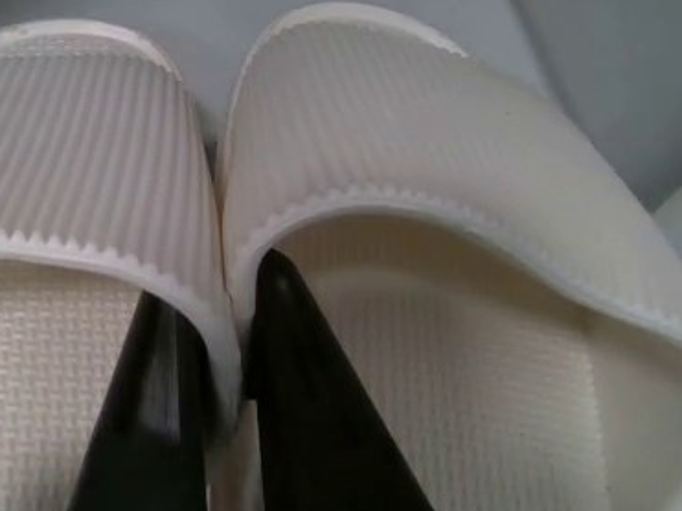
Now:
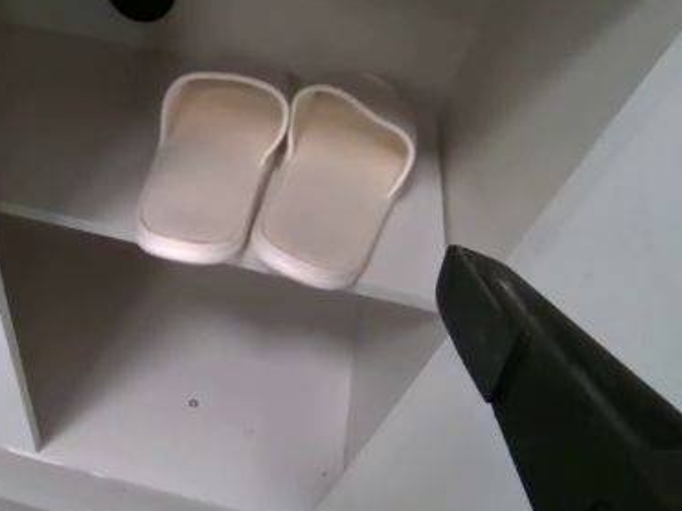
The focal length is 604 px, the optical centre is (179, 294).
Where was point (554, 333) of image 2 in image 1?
on the gripper
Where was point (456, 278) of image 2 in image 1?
on the gripper
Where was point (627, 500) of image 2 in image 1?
on the gripper
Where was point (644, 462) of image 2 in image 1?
on the gripper
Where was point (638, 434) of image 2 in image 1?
on the gripper
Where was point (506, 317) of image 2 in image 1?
on the gripper
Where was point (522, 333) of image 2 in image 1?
on the gripper
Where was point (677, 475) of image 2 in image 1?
on the gripper
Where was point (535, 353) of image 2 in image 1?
on the gripper
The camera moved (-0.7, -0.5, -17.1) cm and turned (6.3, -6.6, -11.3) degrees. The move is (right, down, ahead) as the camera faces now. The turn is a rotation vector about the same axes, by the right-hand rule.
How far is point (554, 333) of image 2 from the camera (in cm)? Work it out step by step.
In image 1: it moves with the camera, so can't triangulate
Estimated depth ≈ 9.1 cm
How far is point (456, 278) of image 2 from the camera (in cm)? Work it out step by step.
In image 1: it moves with the camera, so can't triangulate
Estimated depth ≈ 11.6 cm
